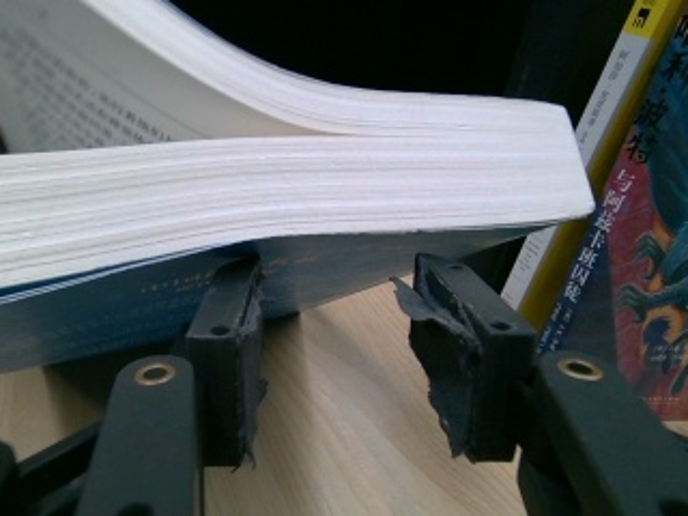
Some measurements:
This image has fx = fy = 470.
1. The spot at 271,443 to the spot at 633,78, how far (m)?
0.242 metres
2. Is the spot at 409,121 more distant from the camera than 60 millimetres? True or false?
true
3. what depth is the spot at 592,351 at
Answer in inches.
10.5 inches
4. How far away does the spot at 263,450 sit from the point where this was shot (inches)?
9.5 inches
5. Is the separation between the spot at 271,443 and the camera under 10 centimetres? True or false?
false
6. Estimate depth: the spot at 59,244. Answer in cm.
7.6 centimetres
